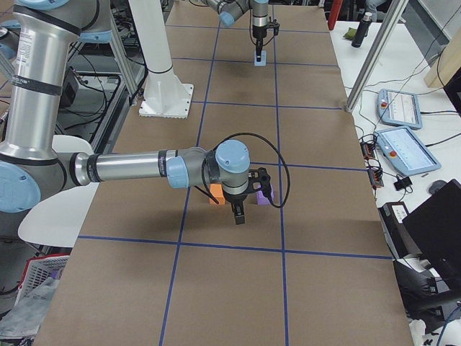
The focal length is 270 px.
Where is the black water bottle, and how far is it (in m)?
(360, 34), 1.928 m
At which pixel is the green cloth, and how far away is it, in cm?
(351, 32), 203.2 cm
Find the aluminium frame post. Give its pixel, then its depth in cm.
(395, 13), 102.0 cm
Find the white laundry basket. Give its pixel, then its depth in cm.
(37, 269), 161.9 cm
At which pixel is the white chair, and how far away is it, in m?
(58, 220), 1.482 m
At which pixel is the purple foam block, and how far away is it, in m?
(263, 201), 1.100 m
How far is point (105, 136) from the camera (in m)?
2.386
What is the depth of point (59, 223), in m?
1.470
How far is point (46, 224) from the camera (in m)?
1.471
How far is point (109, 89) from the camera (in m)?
2.616
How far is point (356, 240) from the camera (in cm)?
102.5
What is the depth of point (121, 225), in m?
1.059
